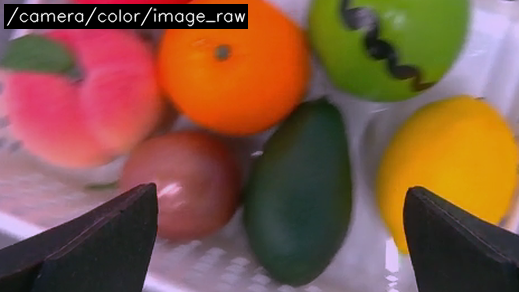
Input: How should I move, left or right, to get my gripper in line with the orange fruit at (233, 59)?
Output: Left.
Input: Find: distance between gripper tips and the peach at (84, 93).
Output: 4.7 inches.
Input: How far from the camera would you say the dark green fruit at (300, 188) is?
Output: 8.4 inches.
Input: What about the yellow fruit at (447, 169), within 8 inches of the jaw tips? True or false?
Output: True.
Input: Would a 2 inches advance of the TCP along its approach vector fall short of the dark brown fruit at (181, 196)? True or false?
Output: False.
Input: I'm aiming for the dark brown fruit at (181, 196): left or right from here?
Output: Left.
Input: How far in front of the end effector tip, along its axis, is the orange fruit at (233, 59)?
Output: 3.0 inches.
